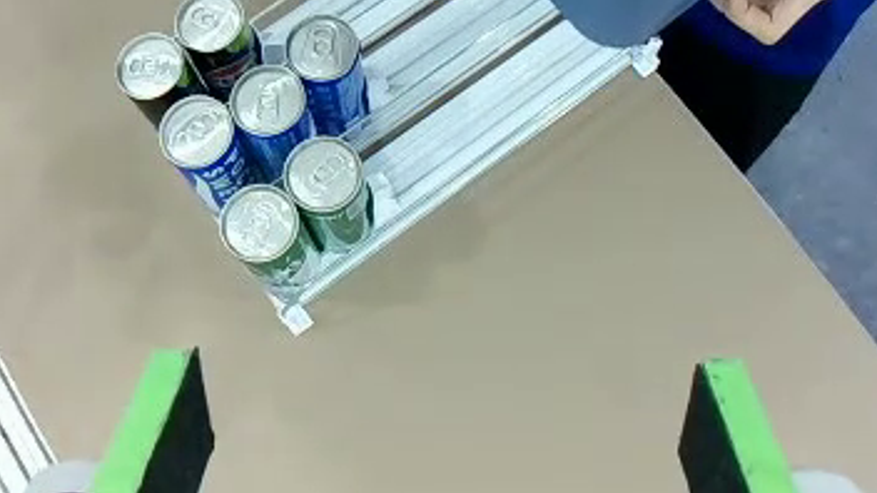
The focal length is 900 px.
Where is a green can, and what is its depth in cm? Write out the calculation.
Pixel: (325, 180)
Edges: (299, 209), (364, 176)
Size in pixels = √((364 − 299)² + (209 − 176)²) = 73 px
Physical size ≈ 4.7 cm
Depth = focal length × physical size ÷ size in pixels = 900 × 4.7 ÷ 73 = 57.9 cm
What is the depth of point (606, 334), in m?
0.681
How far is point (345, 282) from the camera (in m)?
0.696
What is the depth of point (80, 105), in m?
0.748
